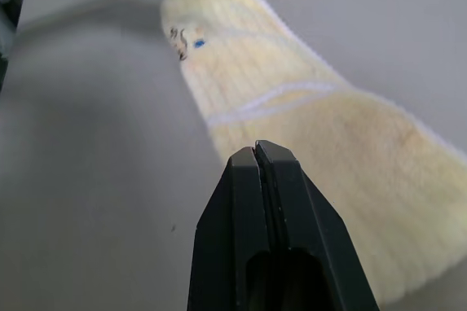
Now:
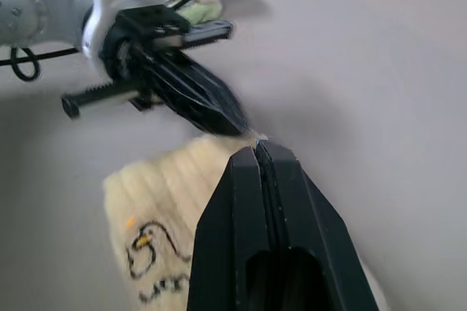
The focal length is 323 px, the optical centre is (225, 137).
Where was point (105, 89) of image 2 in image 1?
moved
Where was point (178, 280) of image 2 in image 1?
hidden
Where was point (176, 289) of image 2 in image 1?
hidden
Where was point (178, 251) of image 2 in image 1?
hidden
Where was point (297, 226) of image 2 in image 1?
on the gripper
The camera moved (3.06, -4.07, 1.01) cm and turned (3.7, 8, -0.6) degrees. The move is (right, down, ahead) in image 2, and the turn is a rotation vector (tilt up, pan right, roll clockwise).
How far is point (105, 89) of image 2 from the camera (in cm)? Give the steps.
Same point in image 1: it moved, so can't triangulate
Depth by eye ≈ 18.8 cm
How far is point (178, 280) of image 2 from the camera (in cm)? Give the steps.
Same point in image 1: hidden, so can't triangulate
Depth by eye ≈ 17.1 cm
